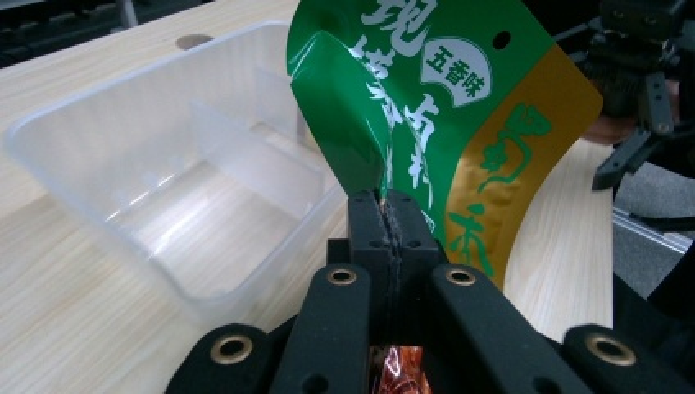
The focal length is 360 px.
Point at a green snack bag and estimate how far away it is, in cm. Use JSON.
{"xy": [448, 100], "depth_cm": 14.7}
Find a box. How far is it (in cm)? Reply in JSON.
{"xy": [174, 155], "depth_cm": 28.8}
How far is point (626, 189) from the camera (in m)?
1.434
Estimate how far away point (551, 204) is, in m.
0.345
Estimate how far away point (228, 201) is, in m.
0.288
